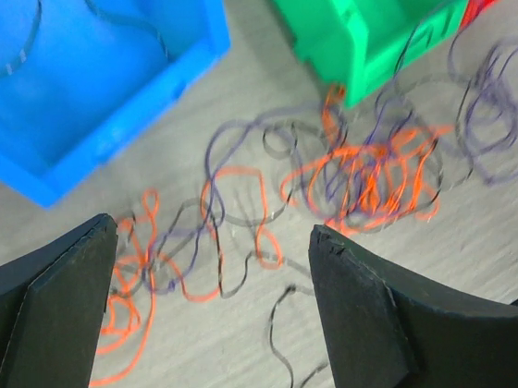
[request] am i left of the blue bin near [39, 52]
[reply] no
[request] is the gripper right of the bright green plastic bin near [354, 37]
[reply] no
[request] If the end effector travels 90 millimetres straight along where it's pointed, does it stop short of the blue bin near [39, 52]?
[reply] yes
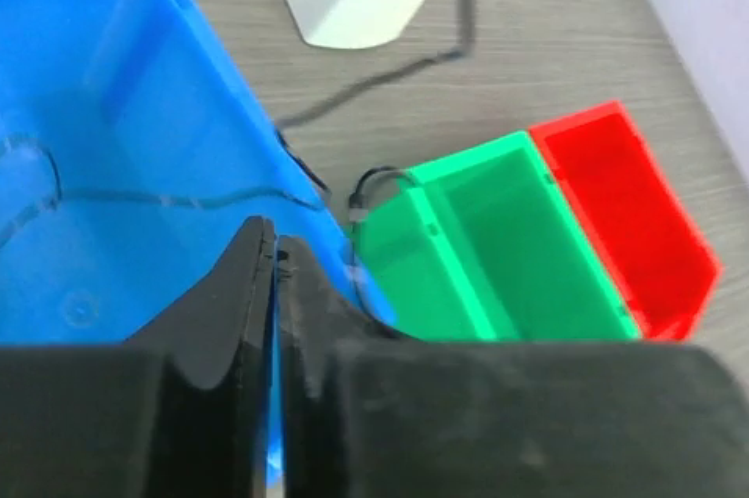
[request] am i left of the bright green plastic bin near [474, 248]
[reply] yes
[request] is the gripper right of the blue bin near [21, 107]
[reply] yes
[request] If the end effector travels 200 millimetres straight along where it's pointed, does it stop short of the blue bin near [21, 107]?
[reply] no
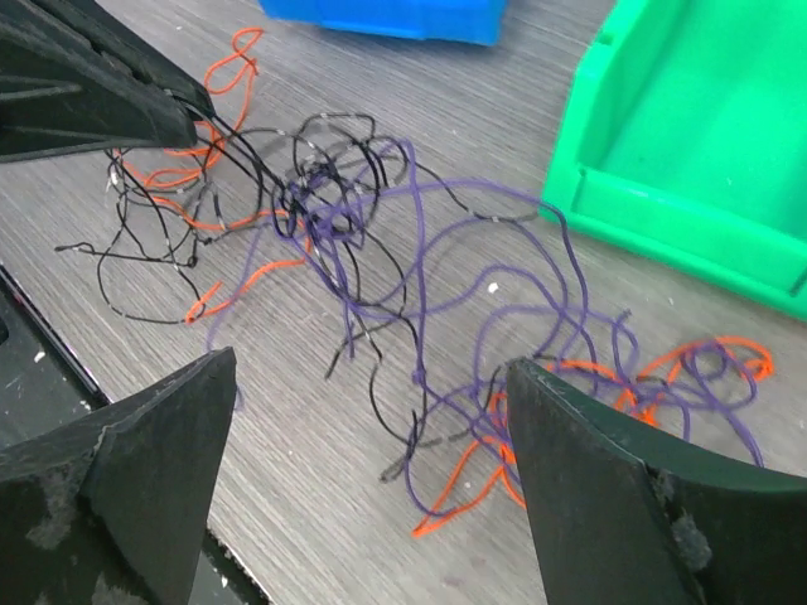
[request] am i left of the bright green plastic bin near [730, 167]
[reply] yes
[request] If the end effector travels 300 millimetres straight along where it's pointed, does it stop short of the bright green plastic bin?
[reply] no
